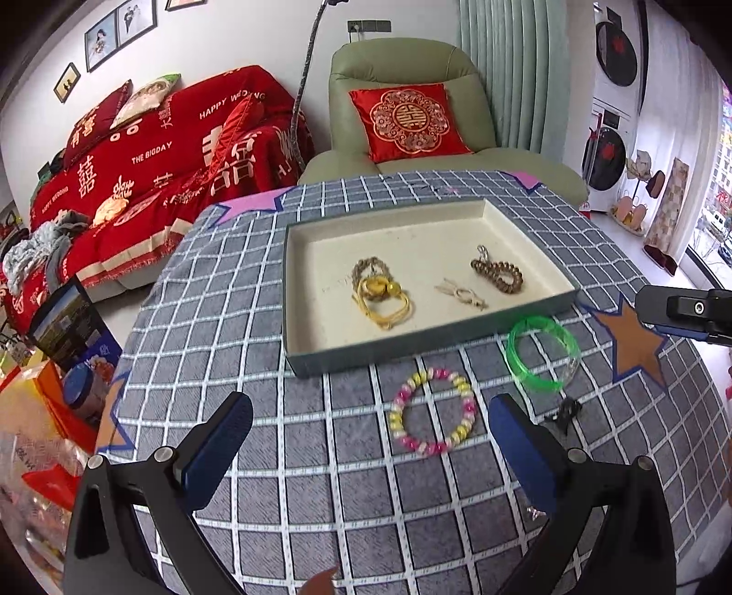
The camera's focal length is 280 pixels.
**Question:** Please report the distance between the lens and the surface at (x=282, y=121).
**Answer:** 104.1 centimetres from the camera.

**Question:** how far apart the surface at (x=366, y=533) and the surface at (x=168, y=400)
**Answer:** approx 20.5 centimetres

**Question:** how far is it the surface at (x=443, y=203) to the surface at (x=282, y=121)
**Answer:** 112.2 centimetres

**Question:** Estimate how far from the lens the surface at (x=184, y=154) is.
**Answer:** 108.5 centimetres, roughly.

